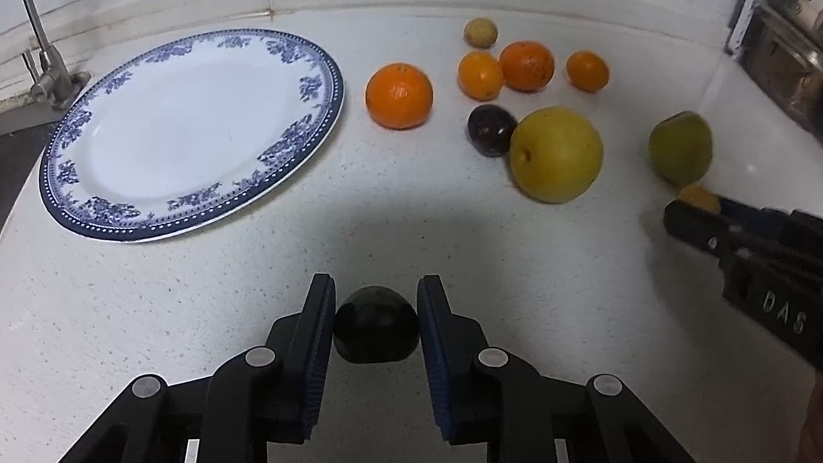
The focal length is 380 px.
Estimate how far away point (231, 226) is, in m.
0.176
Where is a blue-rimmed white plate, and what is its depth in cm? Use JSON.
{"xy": [131, 224], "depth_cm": 15.9}
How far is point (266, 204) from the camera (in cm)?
18.5
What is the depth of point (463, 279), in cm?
16.1
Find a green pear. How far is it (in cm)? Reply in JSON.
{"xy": [681, 147], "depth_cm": 18.0}
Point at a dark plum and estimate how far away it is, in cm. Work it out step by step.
Position in the image: (491, 130)
Opposite edges: (481, 154), (498, 105)
Size in the image = √((498 − 481)² + (154 − 105)²) = 52 px
Actual size ≈ 2.9 cm
Depth = focal length × actual size / size in the image = 380 × 2.9 / 52 = 21.2 cm
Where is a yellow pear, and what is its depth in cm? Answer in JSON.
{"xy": [556, 155], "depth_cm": 16.4}
